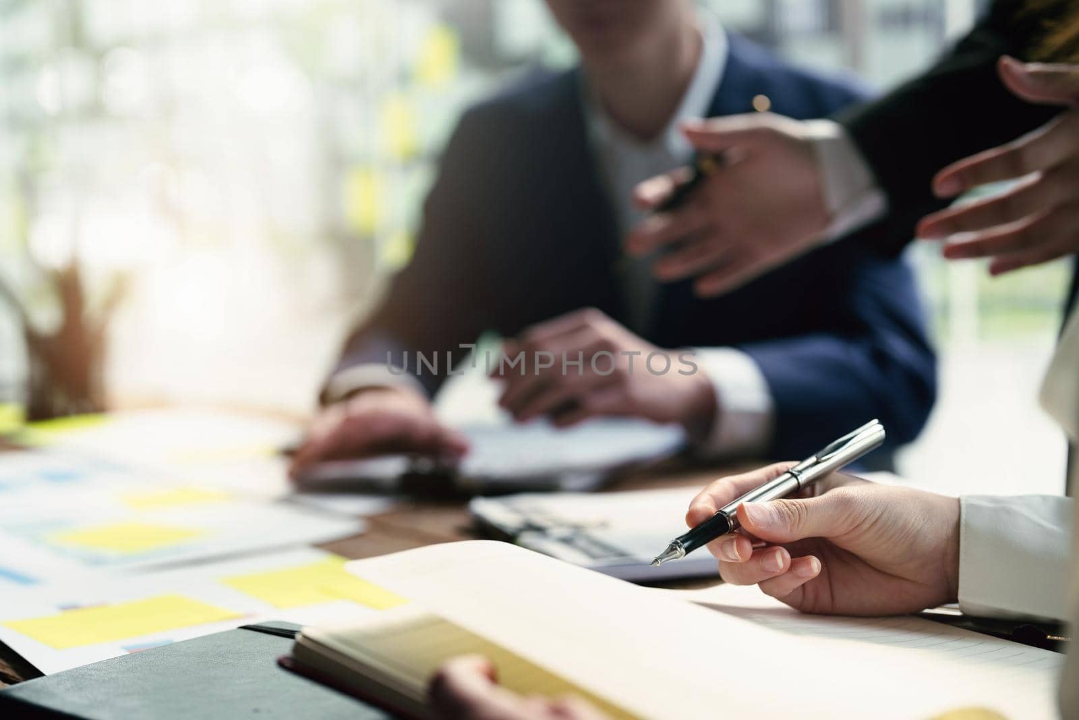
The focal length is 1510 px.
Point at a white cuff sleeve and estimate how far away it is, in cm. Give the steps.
Position in the image: (844, 179)
Edge pixels: (823, 120), (860, 227)
Apparent span = √((860 - 823)² + (227 - 120)²) = 113 px
Real span ≈ 8.2 cm
Distance from the camera = focal length · real span / apparent span = 1510 · 8.2 / 113 = 109.6 cm
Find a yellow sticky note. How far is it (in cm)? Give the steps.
Position in the image: (314, 585)
Edge pixels: (221, 581), (404, 600)
Apparent span = √((404 - 221)² + (600 - 581)²) = 184 px
Real span ≈ 9.6 cm
Distance from the camera = focal length · real span / apparent span = 1510 · 9.6 / 184 = 78.8 cm
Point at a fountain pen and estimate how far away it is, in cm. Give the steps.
Position in the image: (779, 487)
Edge pixels: (652, 563), (883, 426)
Apparent span = √((883 - 652)² + (563 - 426)²) = 269 px
Real span ≈ 12.3 cm
Distance from the camera = focal length · real span / apparent span = 1510 · 12.3 / 269 = 69.0 cm
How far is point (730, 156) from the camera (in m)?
1.126
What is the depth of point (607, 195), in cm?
141.8
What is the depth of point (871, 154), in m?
1.063
